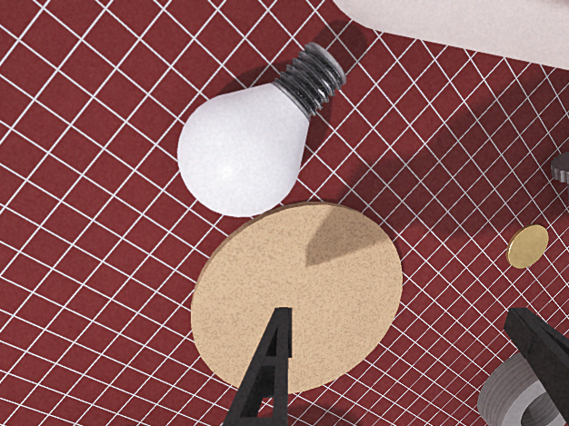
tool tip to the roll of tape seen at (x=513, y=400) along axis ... 48 millimeters
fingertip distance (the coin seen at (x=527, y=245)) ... 108 millimeters
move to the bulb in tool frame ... 46 millimeters to the left; 63 millimeters up; 2 millimeters back
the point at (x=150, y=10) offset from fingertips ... 79 millimeters to the left; 93 millimeters up; 26 millimeters forward
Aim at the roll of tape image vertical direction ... down
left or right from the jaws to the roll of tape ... right
